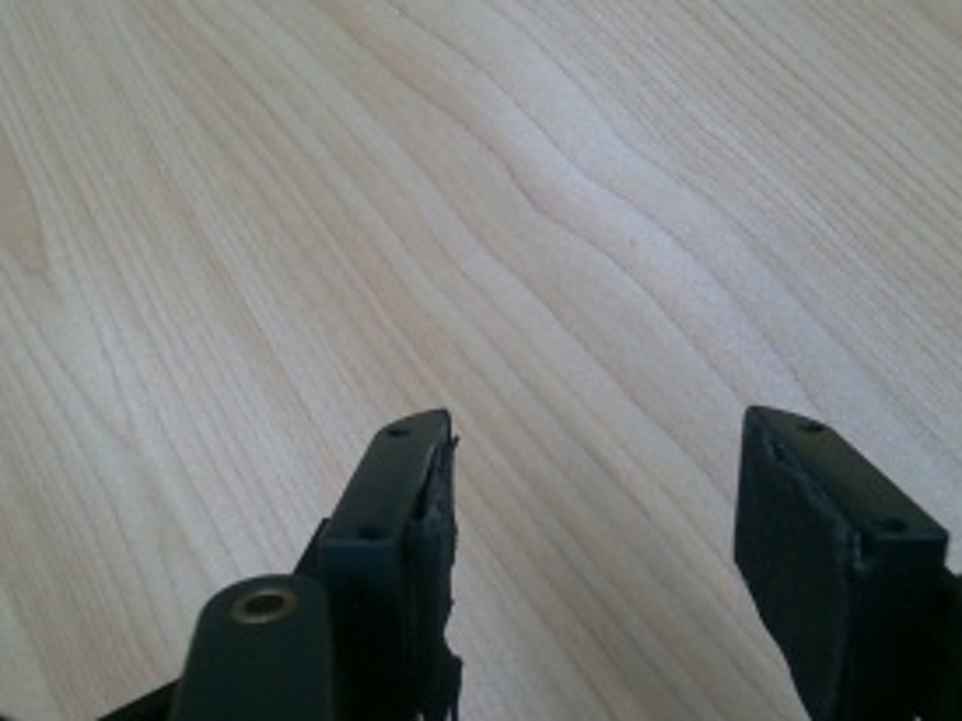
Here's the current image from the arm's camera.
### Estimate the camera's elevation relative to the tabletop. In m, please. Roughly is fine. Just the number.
0.16

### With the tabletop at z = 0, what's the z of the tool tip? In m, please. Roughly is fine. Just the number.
0.05

